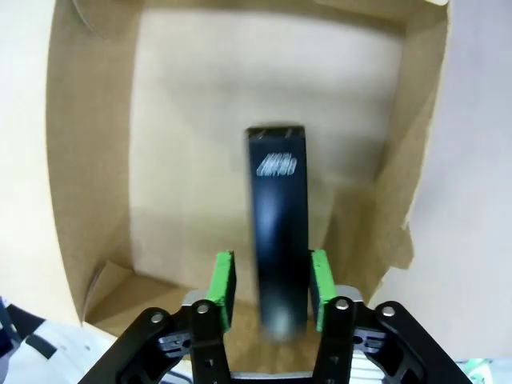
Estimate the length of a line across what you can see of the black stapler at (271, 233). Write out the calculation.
Physical span ≈ 2.9 cm
Opposite edges: (253, 235), (307, 231)
Span in pixels = √((307 − 253)² + (235 − 231)²) = 54 px
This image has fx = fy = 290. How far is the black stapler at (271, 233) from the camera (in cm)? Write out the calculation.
Distance from the camera = focal length × physical span / span in pixels = 290 × 2.9 / 54 = 15.6 cm
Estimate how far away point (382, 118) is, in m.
0.172
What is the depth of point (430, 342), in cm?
7.6
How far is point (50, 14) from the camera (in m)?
0.100
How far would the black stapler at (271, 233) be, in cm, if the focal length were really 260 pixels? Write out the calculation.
Distance from the camera = focal length × physical span / span in pixels = 260 × 2.9 / 54 = 14.0 cm
